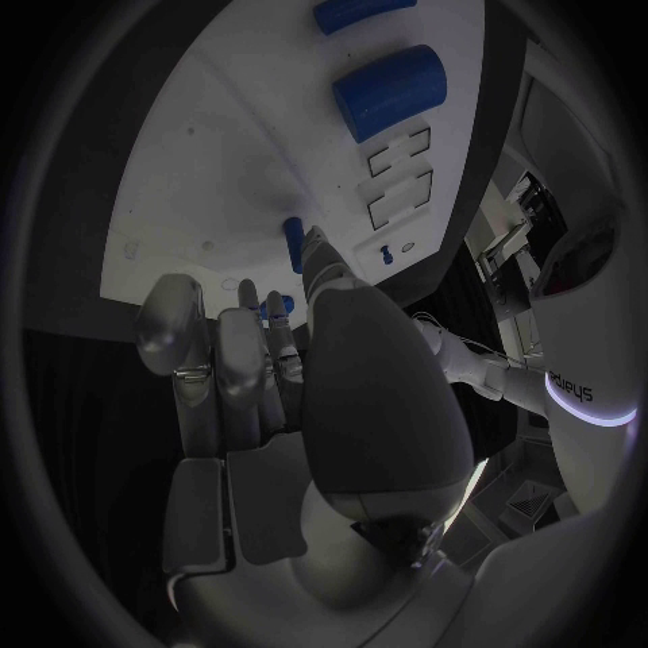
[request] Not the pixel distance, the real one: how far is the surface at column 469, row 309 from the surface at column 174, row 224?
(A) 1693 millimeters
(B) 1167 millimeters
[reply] (A) 1693 millimeters
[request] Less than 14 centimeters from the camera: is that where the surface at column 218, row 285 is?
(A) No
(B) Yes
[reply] (A) No
